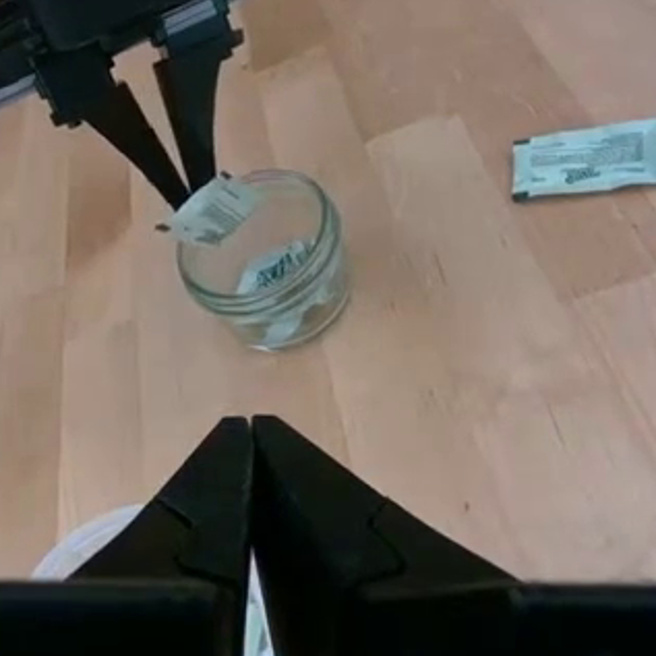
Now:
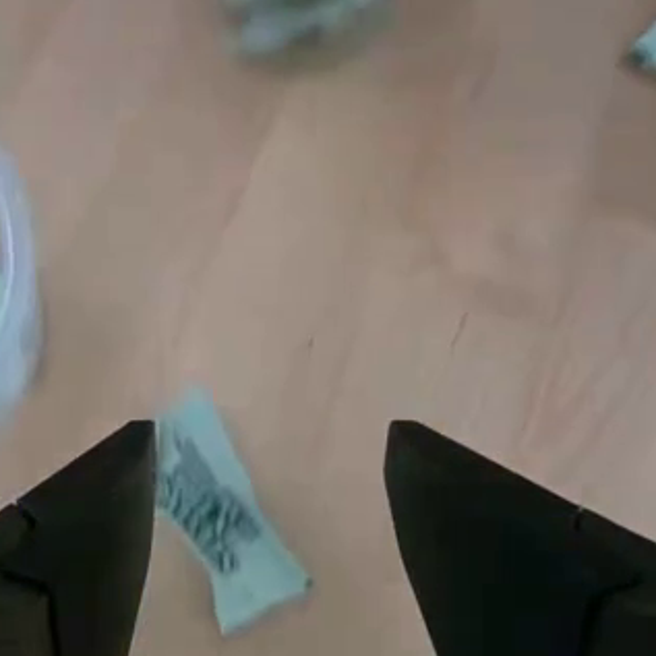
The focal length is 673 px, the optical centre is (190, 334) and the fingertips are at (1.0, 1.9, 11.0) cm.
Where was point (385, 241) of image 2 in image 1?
[458, 400]
